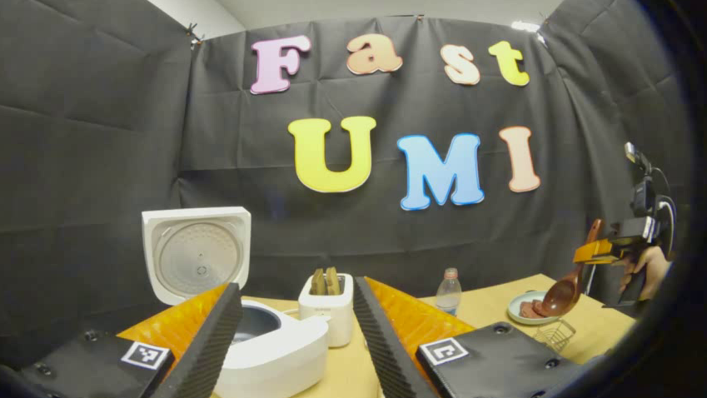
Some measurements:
**Question:** Q: distance between the point at 141,55 and the point at 455,65?
[A] 585.0 cm
[B] 149.7 cm
[C] 295.9 cm
**Answer:** [B] 149.7 cm

**Question:** Estimate depth: the point at 215,192.
[A] 152.8 cm
[B] 103.6 cm
**Answer:** [B] 103.6 cm

**Question:** i need the depth for the point at 289,292
[A] 102.1 cm
[B] 59.5 cm
**Answer:** [A] 102.1 cm

**Question:** How far is the point at 286,238 from where the picture was taken?
[A] 102.7 cm
[B] 200.8 cm
**Answer:** [A] 102.7 cm

**Question:** How far from the camera would you say the point at 273,58 is?
[A] 107.7 cm
[B] 163.3 cm
**Answer:** [A] 107.7 cm

**Question:** Check: the point at 455,65 nearer than 70 cm to camera?
[A] No
[B] Yes
**Answer:** [A] No

**Question:** How far does the camera sit from the point at 141,55?
[A] 33.7 cm
[B] 73.8 cm
**Answer:** [B] 73.8 cm

